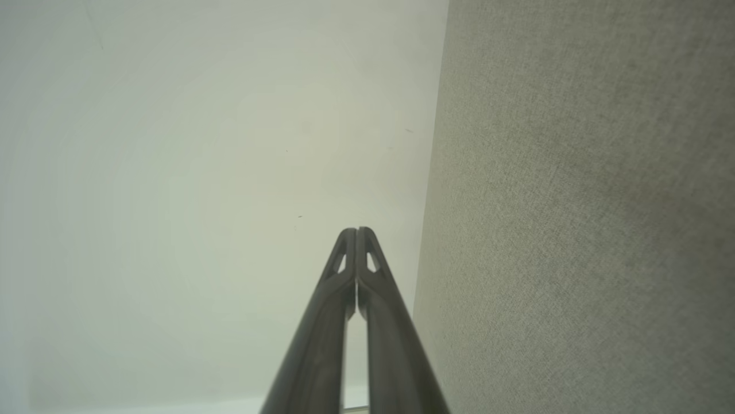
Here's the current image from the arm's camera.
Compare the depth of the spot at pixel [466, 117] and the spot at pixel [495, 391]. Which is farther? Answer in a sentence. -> I'd go with the spot at pixel [466, 117].
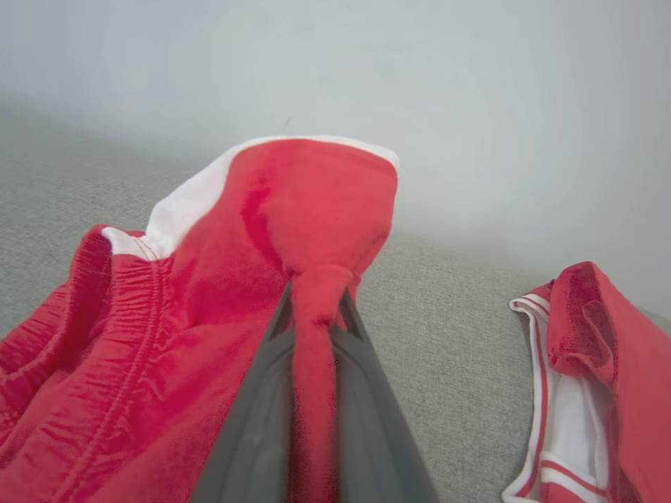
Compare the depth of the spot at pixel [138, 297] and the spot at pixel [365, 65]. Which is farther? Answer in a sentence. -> I'd go with the spot at pixel [365, 65].
